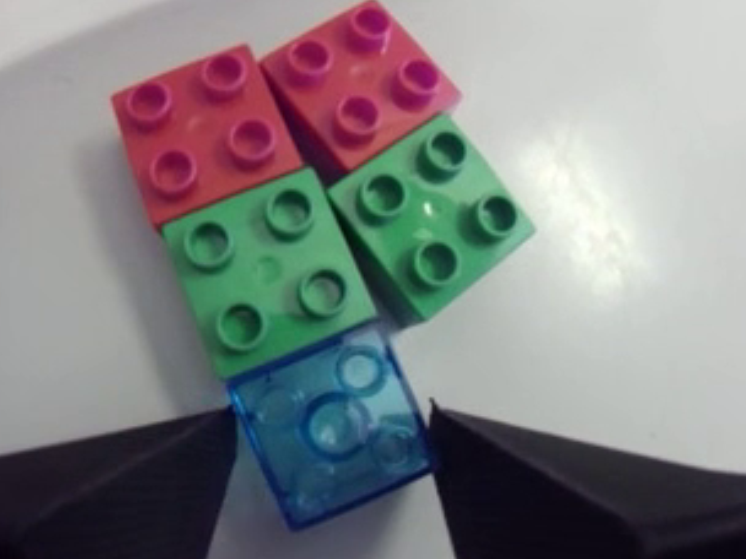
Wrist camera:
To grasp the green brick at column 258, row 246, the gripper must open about 3.1cm.
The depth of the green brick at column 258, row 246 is 10.3cm.
